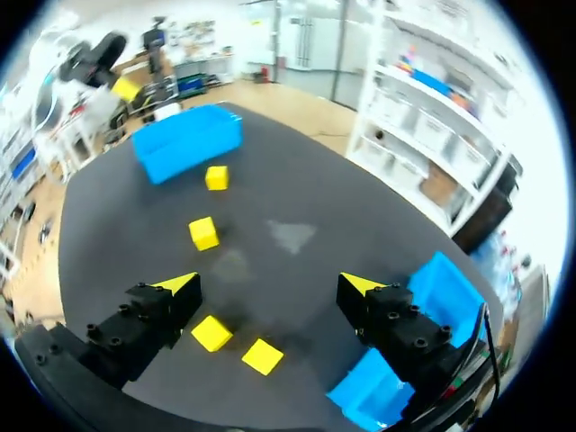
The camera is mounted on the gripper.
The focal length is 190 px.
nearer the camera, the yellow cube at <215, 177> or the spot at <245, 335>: The spot at <245, 335>.
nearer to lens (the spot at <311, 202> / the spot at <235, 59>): The spot at <311, 202>.
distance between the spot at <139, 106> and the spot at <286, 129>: 331 cm.
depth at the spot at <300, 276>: 24 cm.
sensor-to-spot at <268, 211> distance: 30 cm.
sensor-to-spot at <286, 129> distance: 49 cm.
